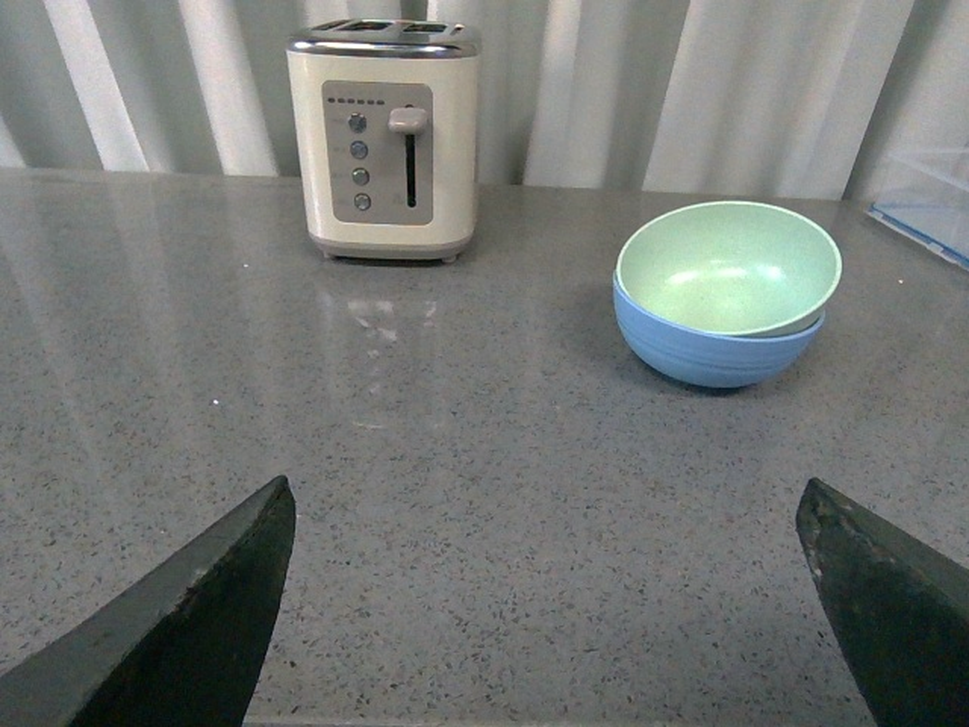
**Question:** side-to-side offset of the blue bowl @ <688, 355> from fingertips
Use a full sentence.
**Answer:** Laterally, the blue bowl @ <688, 355> lies away from the gripper tips by 113 millimetres right.

**Question:** Gripper needs to go left or right to reach the green bowl @ <729, 268>? Use a full sentence.
**Answer:** Measured against the claw, the green bowl @ <729, 268> lies right.

**Question:** What's the depth of the green bowl @ <729, 268> in this frame? Use a full sentence.
**Answer:** In this image, the depth of the green bowl @ <729, 268> is roughly 439 millimetres.

**Question:** How far forward along the tool axis does the blue bowl @ <688, 355> sit relative to the gripper's fingertips? Use a full sentence.
**Answer:** In the gripper's forward direction, the gap from the tips to the blue bowl @ <688, 355> measures 240 millimetres.

